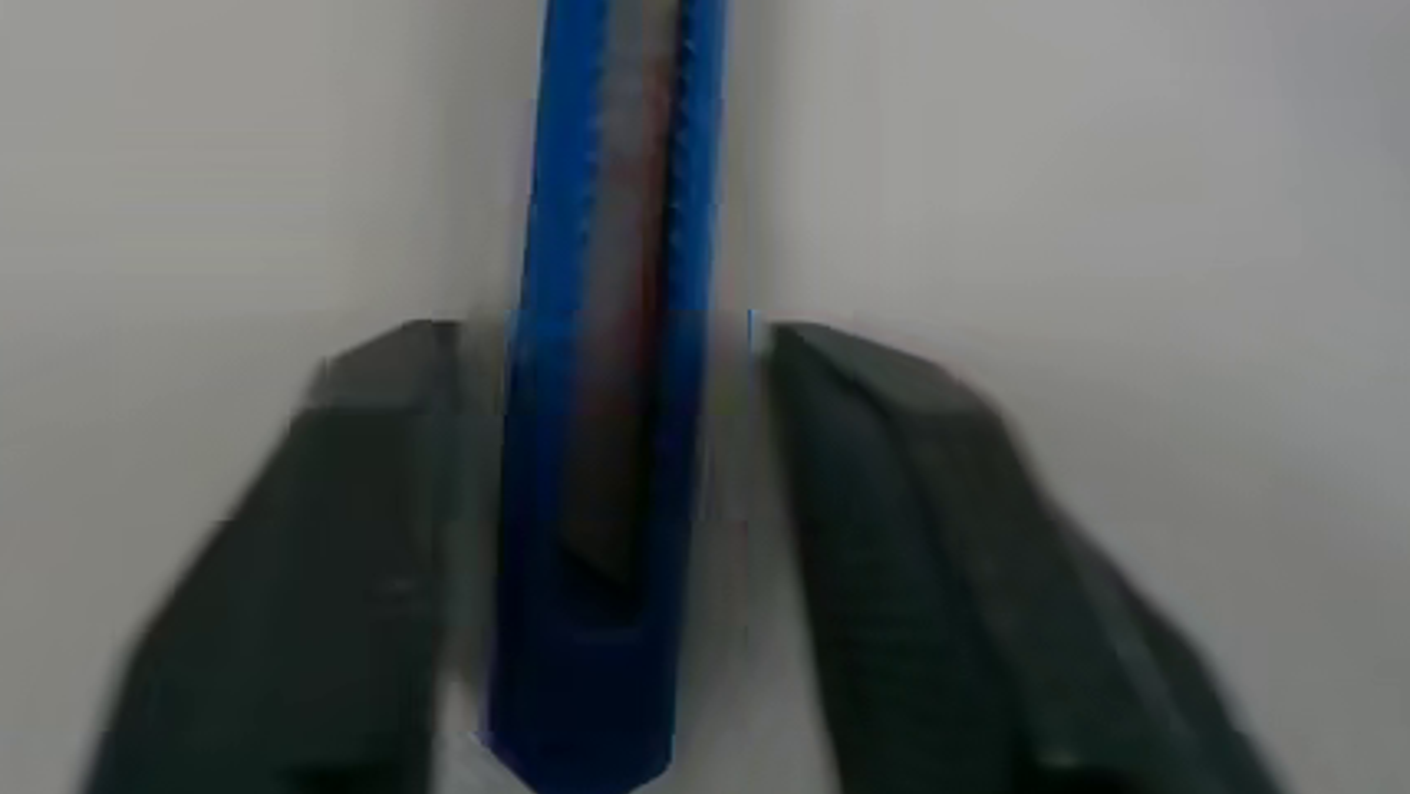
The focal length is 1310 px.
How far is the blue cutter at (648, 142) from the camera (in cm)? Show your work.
Actual size ≈ 1.5 cm
Edge pixels: (535, 133), (719, 148)
Size in the image = √((719 − 535)² + (148 − 133)²) = 185 px
Depth = focal length × actual size ÷ size in the image = 1310 × 1.5 ÷ 185 = 10.6 cm
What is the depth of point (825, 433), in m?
0.085
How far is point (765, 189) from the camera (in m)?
0.105
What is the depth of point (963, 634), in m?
0.066
